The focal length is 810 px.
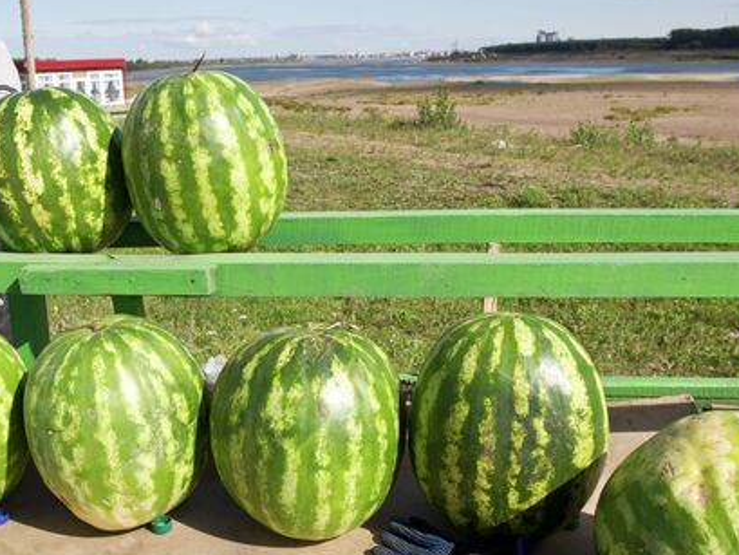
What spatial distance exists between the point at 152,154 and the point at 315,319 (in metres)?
5.19

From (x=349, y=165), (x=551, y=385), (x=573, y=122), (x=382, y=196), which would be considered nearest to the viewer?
(x=551, y=385)

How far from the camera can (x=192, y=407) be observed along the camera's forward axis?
88.4 inches

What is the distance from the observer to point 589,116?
1423 inches

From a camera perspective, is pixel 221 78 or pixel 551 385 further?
pixel 221 78

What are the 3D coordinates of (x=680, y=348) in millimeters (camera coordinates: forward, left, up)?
(6736, -2503, -567)

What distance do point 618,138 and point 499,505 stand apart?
75.3ft

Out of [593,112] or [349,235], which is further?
[593,112]

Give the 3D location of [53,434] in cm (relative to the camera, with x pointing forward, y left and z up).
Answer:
(208, 82, -41)

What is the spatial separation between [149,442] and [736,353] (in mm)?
5730

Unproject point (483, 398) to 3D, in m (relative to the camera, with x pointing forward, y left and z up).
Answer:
(2.06, -0.28, -0.30)

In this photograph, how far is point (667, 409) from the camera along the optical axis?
319 cm

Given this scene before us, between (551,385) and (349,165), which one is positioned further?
(349,165)

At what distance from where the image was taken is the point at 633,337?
273 inches

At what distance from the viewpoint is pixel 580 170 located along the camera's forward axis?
1678 cm

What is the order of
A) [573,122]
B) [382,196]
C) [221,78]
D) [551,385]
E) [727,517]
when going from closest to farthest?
[727,517] → [551,385] → [221,78] → [382,196] → [573,122]

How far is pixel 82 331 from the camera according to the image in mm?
2210

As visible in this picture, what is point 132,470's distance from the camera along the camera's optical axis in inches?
82.9

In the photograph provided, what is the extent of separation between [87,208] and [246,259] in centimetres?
57

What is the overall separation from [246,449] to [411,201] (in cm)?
1070

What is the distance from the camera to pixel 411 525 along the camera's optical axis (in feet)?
7.34

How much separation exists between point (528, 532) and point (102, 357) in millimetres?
1218

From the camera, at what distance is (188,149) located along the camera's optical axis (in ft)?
7.66
